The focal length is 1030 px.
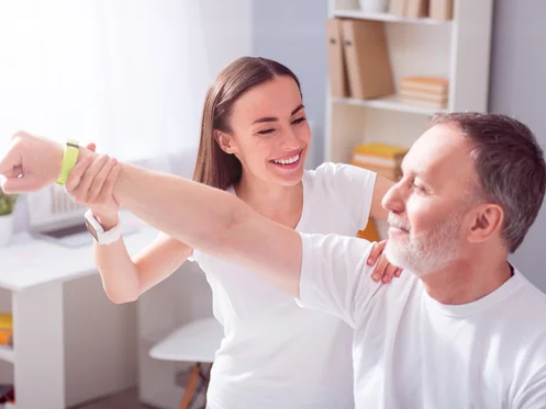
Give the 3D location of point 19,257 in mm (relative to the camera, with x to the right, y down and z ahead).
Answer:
(-878, 182, 3551)

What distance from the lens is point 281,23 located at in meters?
4.64

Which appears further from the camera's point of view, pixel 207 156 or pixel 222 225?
pixel 207 156

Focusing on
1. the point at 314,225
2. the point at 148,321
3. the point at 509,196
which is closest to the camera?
the point at 509,196

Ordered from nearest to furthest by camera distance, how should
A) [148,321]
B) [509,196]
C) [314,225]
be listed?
[509,196], [314,225], [148,321]

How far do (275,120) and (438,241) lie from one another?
2.10ft

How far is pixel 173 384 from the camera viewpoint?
4075 mm

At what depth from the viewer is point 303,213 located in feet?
6.91

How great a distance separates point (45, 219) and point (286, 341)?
2116mm

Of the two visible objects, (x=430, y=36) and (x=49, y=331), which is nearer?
(x=49, y=331)

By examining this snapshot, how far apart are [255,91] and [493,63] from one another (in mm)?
2075

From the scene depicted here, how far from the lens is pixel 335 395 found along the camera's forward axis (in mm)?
2001

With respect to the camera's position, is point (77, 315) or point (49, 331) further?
point (77, 315)

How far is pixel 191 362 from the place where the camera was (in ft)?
13.5

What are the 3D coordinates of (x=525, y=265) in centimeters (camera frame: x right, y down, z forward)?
(98, 24, 400)

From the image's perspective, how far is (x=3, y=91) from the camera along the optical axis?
3698mm

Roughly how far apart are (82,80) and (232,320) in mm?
2121

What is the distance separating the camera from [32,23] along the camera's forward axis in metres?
3.73

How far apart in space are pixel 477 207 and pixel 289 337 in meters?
0.60

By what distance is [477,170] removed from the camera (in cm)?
153

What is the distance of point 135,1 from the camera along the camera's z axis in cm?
410

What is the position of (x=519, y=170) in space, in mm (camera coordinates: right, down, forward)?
(362, -50, 1515)

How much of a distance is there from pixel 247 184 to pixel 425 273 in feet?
2.22
